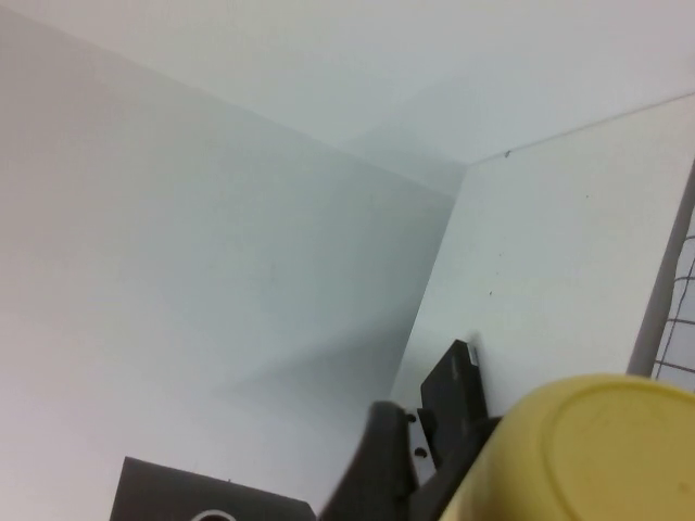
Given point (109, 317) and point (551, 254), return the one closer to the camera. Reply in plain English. Comparing point (109, 317) and point (551, 254), the smaller distance from the camera belongs to point (551, 254).
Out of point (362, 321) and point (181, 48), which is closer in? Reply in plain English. Of point (362, 321) and point (181, 48), the camera is closer to point (181, 48).
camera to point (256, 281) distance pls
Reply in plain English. Point (256, 281) has a depth from the camera of 1126 millimetres.
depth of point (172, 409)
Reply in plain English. Seen from the camera, point (172, 409) lies at a depth of 1076 millimetres.
